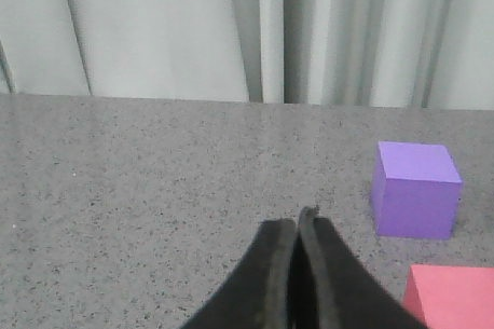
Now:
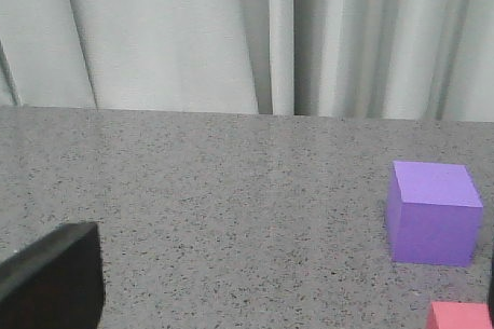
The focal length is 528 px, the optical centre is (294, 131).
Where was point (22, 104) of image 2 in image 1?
[17, 91]
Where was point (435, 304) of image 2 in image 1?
[414, 267]
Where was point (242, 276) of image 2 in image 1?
[233, 249]
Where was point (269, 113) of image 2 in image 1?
[259, 101]
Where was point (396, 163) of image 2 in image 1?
[380, 143]
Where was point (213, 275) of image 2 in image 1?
[205, 248]
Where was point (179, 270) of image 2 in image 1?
[173, 243]
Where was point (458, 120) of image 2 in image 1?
[442, 107]
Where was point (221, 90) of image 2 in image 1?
[213, 78]
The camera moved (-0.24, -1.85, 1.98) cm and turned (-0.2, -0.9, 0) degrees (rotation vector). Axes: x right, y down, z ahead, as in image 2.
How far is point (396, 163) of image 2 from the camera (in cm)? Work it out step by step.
In image 1: (380, 143)
Lens distortion: small
Without the rotation = (380, 143) rotated by (0.2, 0.9, 0) degrees = (389, 141)
Parallax in y = 141 - 163 = -22 px
Pixels from centre = 141 - 131 = 10 px
Depth = (focal length * move down - pixels from centre * move ahead) / parallax = (528 * (-1.85) - 10 * 1.98) / (-22) = (-976.8 - 19.8) / (-22) = -996.6 / (-22) = 45.3 cm
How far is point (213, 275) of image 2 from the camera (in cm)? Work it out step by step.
In image 1: (205, 248)
Lens distortion: small
Without the rotation = (205, 248) rotated by (0.2, 0.9, 0) degrees = (214, 246)
Parallax in y = 246 - 275 = -29 px
Pixels from centre = 246 - 131 = 115 px
Depth = (focal length * move down - pixels from centre * move ahead) / parallax = (528 * (-1.85) - 115 * 1.98) / (-29) = (-976.8 - 227.7) / (-29) = -1204.5 / (-29) = 41.5 cm
